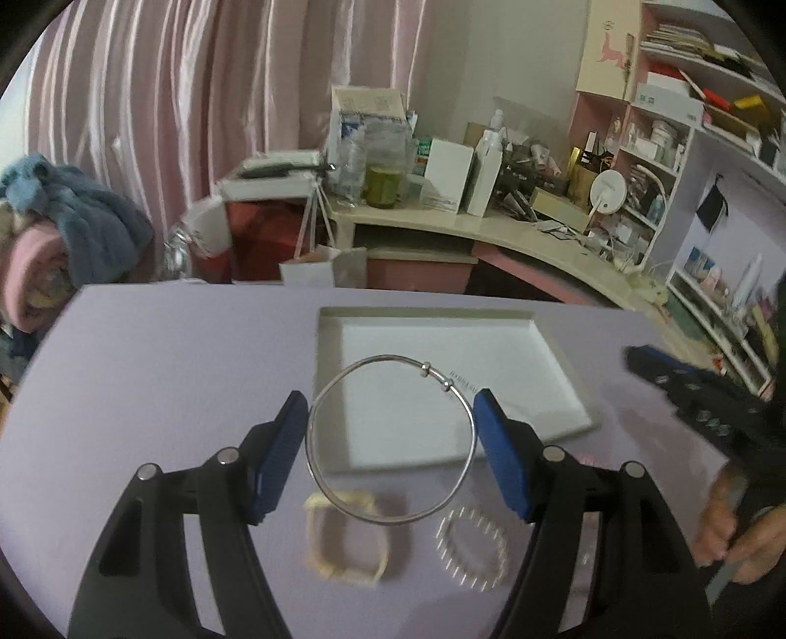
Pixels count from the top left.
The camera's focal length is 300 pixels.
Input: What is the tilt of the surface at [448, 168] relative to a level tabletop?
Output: 89 degrees
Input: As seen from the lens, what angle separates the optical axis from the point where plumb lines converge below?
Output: 50 degrees
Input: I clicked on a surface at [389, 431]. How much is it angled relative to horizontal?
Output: 0 degrees
